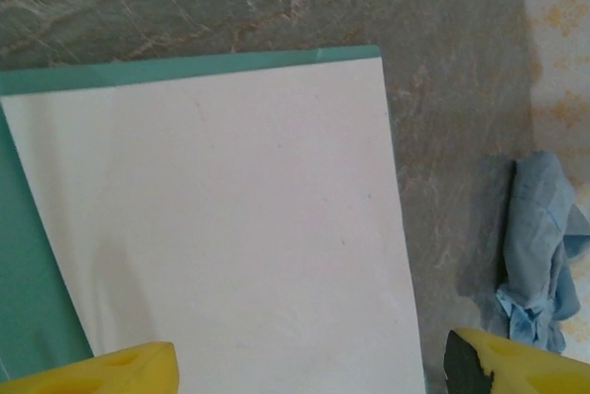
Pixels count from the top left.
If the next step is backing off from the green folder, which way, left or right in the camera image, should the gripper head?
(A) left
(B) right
B
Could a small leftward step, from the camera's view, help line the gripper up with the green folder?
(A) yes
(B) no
A
